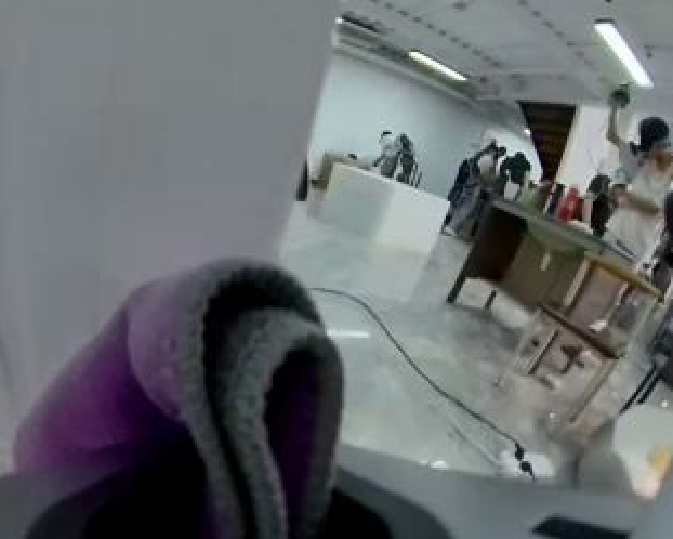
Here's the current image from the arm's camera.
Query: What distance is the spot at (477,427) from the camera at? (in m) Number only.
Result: 1.12
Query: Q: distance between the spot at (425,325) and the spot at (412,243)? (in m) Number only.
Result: 1.66
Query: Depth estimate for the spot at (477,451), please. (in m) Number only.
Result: 1.01
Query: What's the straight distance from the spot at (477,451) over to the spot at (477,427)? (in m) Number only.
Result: 0.12
